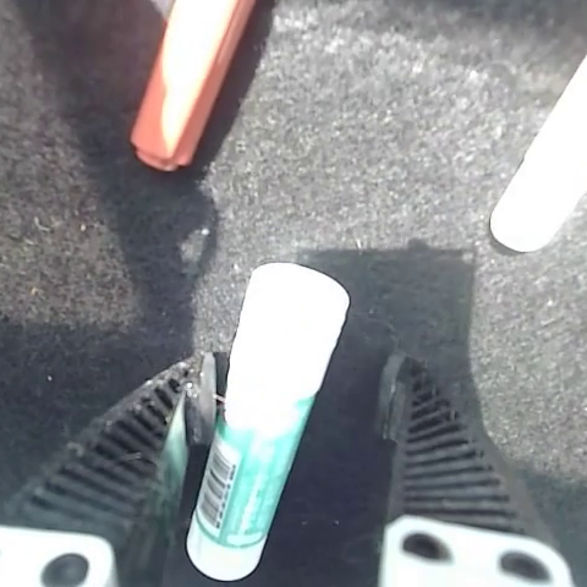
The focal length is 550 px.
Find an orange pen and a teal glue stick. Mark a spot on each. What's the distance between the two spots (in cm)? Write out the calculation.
Orange pen: at (193, 73), depth ≈ 9.9 cm
Teal glue stick: at (265, 405), depth ≈ 11.5 cm
Difference across the image ≈ 6.4 cm
Depth difference = 11.5 - 9.9 = 1.6 cm
Straight-line distance = sqrt(difference across the image^2 + depth difference^2) = sqrt(6.4^2 + 1.6^2) = 6.6 cm
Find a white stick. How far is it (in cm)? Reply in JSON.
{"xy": [571, 147], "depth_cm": 10.6}
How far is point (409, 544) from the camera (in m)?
0.08
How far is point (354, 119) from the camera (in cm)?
10.9
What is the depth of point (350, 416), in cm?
13.8
